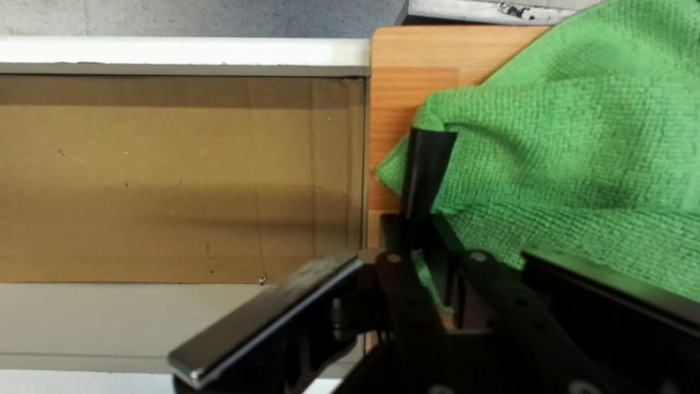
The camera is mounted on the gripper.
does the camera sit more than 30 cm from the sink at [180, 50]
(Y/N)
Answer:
N
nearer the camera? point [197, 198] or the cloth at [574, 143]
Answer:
The cloth at [574, 143]
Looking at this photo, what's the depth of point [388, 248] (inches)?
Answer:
~5.8 in
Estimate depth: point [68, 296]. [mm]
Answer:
~281 mm
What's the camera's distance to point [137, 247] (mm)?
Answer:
~295 mm
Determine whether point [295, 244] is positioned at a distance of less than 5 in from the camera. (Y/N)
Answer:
N
